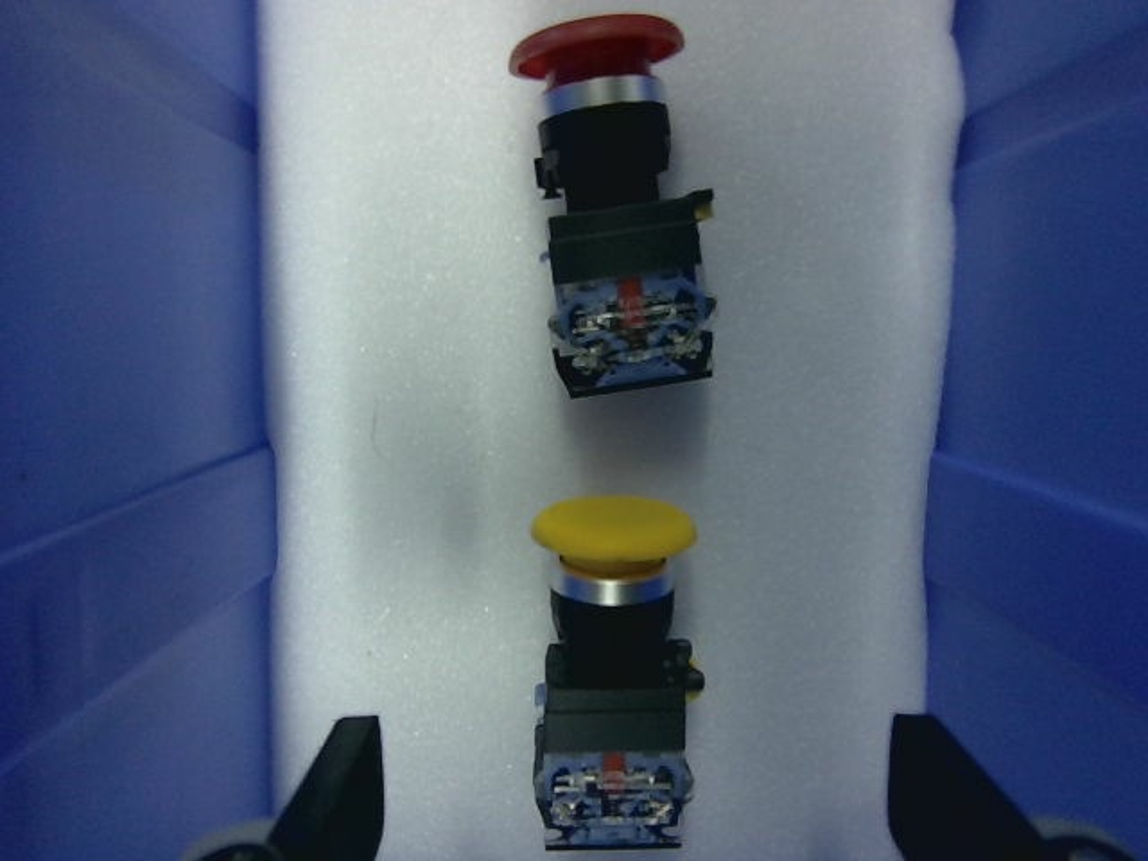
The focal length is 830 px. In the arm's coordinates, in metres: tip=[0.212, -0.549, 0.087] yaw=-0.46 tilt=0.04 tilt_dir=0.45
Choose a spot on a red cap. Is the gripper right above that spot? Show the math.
Red cap: at (600, 45)
Where the gripper would land: (630, 672)
Offset right in the image: about -0.005 m
Offset up in the image: about 0.136 m
Image right, in the arm's axes = (cos(yaw), sin(yaw)) = (cos(-0.46), sin(-0.46)) = (0.896, -0.444)
Image up, in the arm's axes = (-sin(yaw), cos(yaw)) = (0.444, 0.896)
Move = offset right * image right + offset up * image up = -0.005 * (0.896, -0.444) + 0.136 * (0.444, 0.896) = (0.056, 0.124) m
New position = tip + move = (0.212, -0.549) + (0.056, 0.124) = (0.268, -0.425) m
Distance to move = sqrt(0.056^2 + 0.124^2) = 0.136 m
Lined up (within 0.02 m)? 0.136 >= 0.02, so no
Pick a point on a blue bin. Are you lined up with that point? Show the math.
Blue bin: at (137, 470)
Where the gripper would land: (630, 672)
Offset right in the image: about -0.092 m
Offset up in the image: about 0.054 m
Image right, in the arm's axes = (cos(yaw), sin(yaw)) = (cos(-0.46), sin(-0.46)) = (0.896, -0.444)
Image up, in the arm's axes = (-sin(yaw), cos(yaw)) = (0.444, 0.896)
Move = offset right * image right + offset up * image up = -0.092 * (0.896, -0.444) + 0.054 * (0.444, 0.896) = (-0.058, 0.089) m
New position = tip + move = (0.212, -0.549) + (-0.058, 0.089) = (0.154, -0.460) m
Distance to move = sqrt((-0.058)^2 + 0.089^2) = 0.106 m
Lined up (within 0.02 m)? 0.106 >= 0.02, so no
